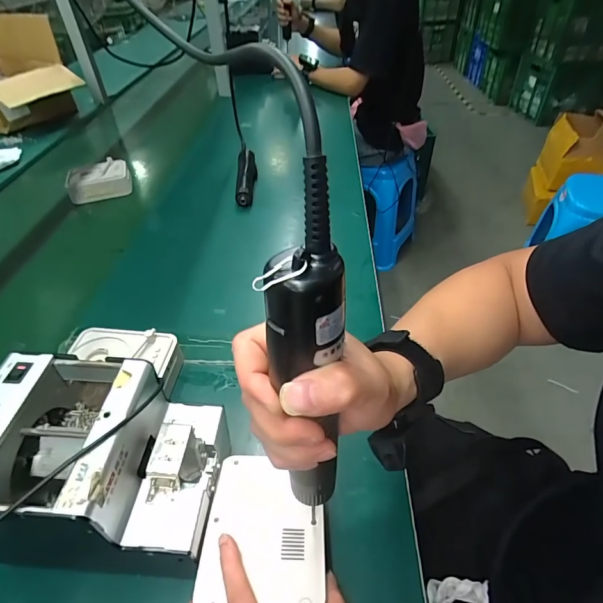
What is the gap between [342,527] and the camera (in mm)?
370

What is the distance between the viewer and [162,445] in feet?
1.05

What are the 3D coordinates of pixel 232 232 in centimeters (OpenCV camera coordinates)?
(-13.6, -13.7, 76.1)

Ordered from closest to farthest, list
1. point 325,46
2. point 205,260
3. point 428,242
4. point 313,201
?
point 313,201
point 205,260
point 325,46
point 428,242

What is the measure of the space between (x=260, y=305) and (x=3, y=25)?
50.67 inches

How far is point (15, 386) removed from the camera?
306 millimetres

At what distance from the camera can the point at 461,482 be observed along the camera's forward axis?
0.50 meters

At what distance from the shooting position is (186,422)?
1.200 feet

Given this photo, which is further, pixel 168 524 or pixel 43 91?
pixel 43 91

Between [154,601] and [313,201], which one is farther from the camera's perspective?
[154,601]

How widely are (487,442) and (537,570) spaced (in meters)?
0.16

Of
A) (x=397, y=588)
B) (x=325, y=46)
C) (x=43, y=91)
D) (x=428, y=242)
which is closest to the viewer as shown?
(x=397, y=588)

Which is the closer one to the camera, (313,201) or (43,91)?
(313,201)

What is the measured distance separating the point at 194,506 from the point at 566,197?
152.8 centimetres

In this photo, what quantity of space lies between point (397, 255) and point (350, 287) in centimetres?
117.8

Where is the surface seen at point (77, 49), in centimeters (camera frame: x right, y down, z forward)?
(-71.7, -80.5, 123.5)

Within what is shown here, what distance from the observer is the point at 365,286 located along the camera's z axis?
632 mm

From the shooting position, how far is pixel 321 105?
1.27m

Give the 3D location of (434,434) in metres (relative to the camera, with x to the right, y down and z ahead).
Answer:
(0.188, 0.189, 0.548)

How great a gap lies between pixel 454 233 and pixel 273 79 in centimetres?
121.9

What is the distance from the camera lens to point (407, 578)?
13.53 inches

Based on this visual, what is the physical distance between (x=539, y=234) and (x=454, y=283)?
1.36m

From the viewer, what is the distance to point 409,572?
34.7 centimetres
